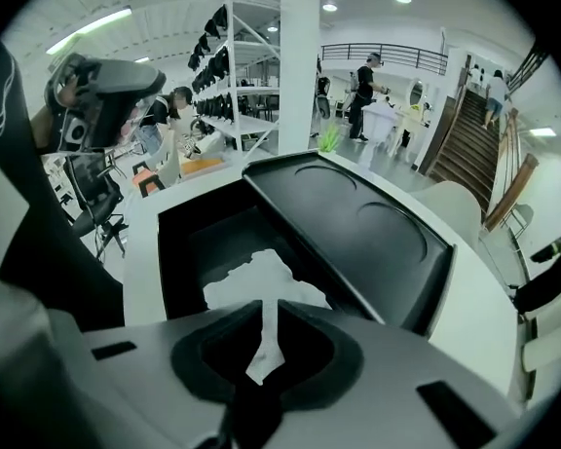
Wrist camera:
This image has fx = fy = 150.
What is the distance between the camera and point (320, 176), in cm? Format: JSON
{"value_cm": 18.5}

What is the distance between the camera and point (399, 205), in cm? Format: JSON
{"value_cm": 15.0}

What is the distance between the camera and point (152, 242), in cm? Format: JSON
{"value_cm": 18.3}

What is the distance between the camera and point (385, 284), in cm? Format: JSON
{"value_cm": 9.0}

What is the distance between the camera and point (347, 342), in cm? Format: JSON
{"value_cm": 5.0}

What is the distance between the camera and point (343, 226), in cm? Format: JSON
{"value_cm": 12.8}

